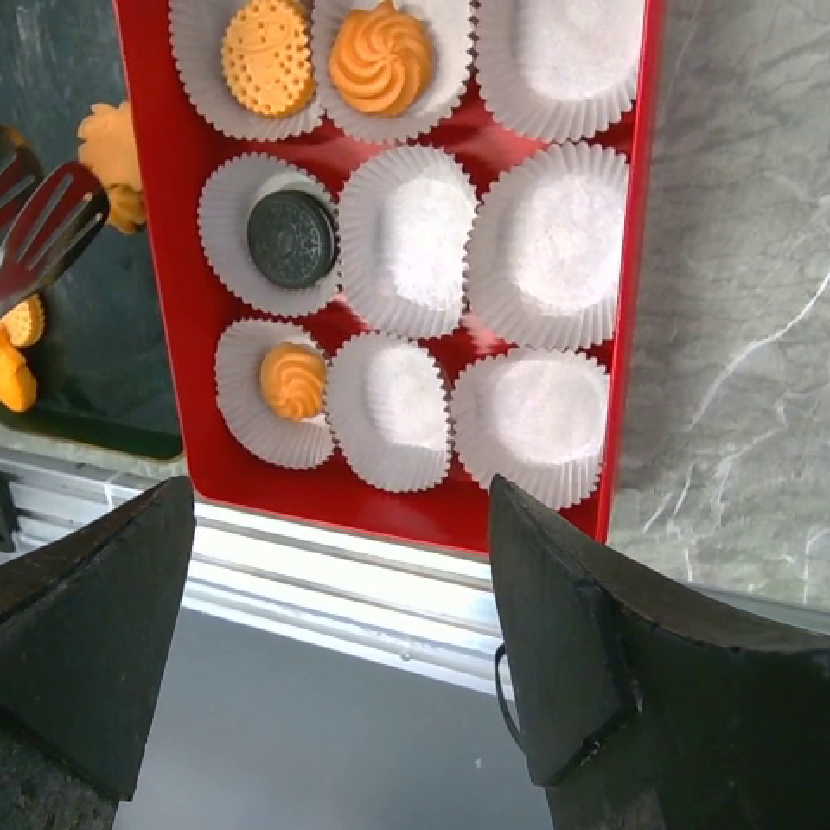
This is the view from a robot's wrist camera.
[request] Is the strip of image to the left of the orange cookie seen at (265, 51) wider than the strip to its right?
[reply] no
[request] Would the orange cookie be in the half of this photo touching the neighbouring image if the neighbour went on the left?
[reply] yes
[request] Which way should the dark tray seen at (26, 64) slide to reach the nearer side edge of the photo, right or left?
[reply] left
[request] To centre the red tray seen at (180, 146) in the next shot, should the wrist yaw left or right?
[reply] left
